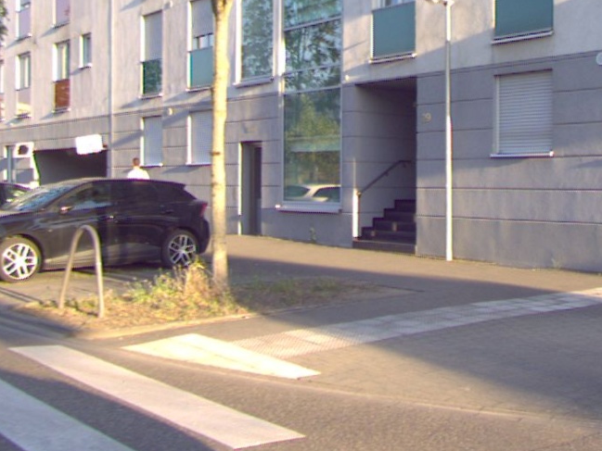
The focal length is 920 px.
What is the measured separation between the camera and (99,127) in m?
28.8

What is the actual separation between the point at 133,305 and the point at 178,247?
468cm

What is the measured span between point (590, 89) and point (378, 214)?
6156mm

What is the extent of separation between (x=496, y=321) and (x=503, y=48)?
7186 mm

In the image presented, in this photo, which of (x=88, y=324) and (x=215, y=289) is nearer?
(x=88, y=324)

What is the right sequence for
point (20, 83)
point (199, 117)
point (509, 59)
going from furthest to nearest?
point (20, 83), point (199, 117), point (509, 59)

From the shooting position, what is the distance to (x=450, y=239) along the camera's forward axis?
52.9 feet

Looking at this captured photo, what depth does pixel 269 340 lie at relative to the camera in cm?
878

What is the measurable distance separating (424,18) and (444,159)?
2.59 metres

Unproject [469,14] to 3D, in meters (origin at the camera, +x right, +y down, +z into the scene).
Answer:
(2.98, -3.58, 15.94)

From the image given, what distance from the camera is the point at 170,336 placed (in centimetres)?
914

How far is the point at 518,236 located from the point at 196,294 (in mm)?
6613

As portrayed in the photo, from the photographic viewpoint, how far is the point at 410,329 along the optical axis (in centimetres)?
905

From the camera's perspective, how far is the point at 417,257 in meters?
16.1

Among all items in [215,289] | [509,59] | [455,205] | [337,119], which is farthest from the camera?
[337,119]

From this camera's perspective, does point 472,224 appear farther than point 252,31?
No

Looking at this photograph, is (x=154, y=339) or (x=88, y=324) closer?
(x=154, y=339)

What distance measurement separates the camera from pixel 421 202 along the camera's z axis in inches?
674

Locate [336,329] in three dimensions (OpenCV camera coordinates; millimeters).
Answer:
(357, 982, 9082)

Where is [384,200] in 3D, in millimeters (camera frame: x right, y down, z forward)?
(1761, -505, 19115)

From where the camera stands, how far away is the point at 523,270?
1371 cm

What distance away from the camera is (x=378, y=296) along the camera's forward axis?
1124 centimetres

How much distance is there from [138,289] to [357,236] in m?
7.86
